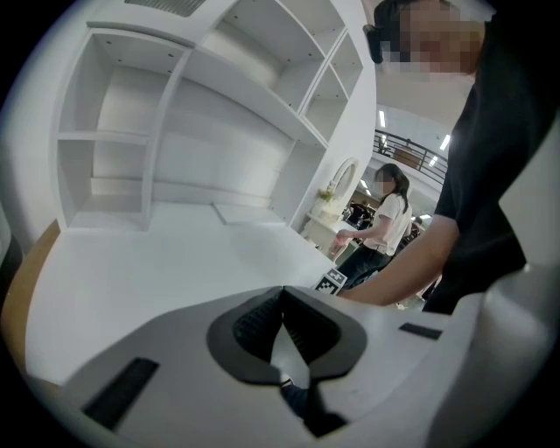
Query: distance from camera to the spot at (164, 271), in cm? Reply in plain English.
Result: Relative to the camera, the spot at (164, 271) sits at a depth of 23.9 cm.
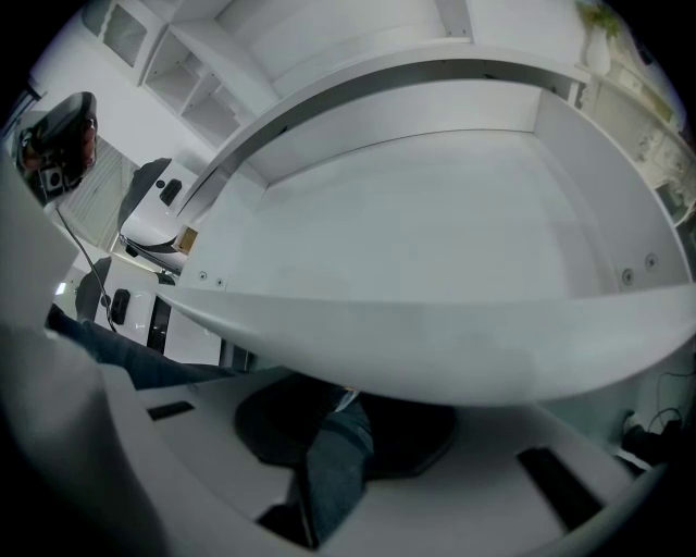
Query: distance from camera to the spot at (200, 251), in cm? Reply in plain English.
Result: Relative to the camera, the spot at (200, 251) sits at a depth of 19.2 cm.
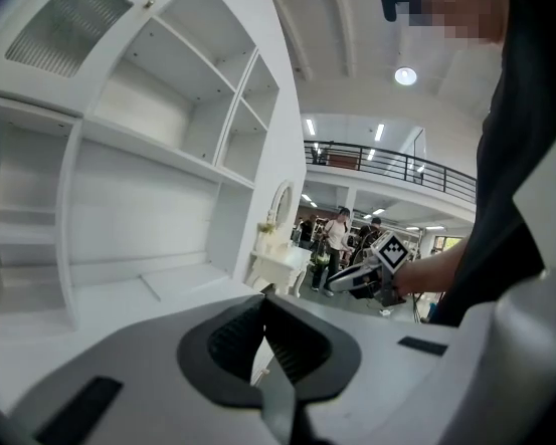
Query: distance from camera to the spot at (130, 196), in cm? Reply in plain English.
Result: Relative to the camera, the spot at (130, 196) sits at a depth of 40.3 cm.
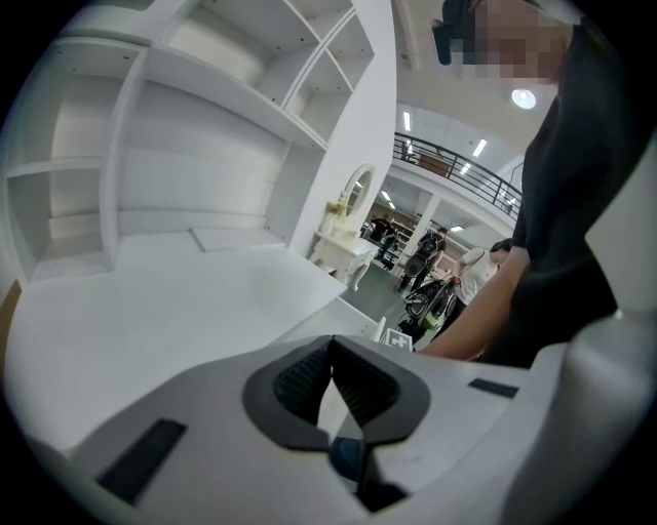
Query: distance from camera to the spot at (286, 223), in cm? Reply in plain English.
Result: Relative to the camera, the spot at (286, 223) sits at a depth of 75.7 cm.
